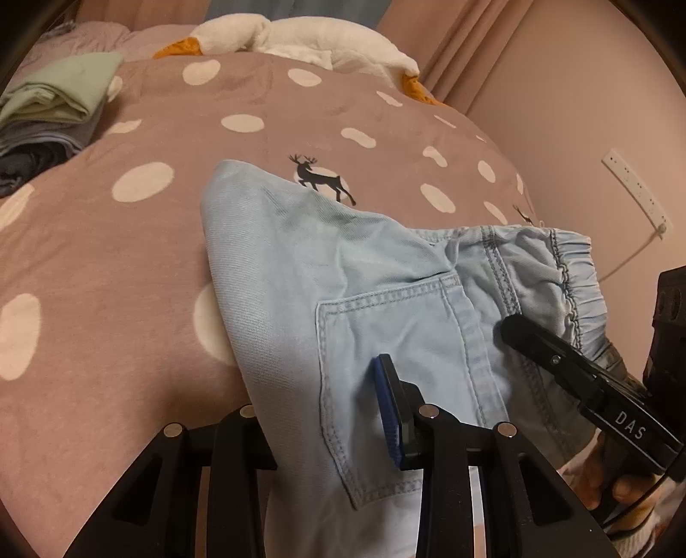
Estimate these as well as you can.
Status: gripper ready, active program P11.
Prompt: How far off is the point at x=440, y=80 from whoever took this picture?
Response: about 1.001 metres

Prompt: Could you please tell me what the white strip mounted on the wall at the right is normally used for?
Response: Plugging in electrical devices

Prompt: In this photo, does the point at x=400, y=142 lie less than 0.3 metres from the point the shot was taken from? Write 1 for yes and 0 for no.
Response: 0

Prompt: For this image, determine the depth of the mauve duvet located at x=128, y=266.
Response: about 0.144 metres

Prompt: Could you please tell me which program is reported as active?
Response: P11

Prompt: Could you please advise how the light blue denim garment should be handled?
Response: Grip the fabric firmly by an edge and lift it gently so it doesn't snag or bunch up.

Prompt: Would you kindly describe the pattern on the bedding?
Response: It has pale, rounded spots and dark deer silhouettes on a dusky pink-brown background.

Prompt: Based on this photo, what's the distance between the point at x=440, y=80 and the mauve duvet located at x=128, y=266?
Response: about 1.573 metres

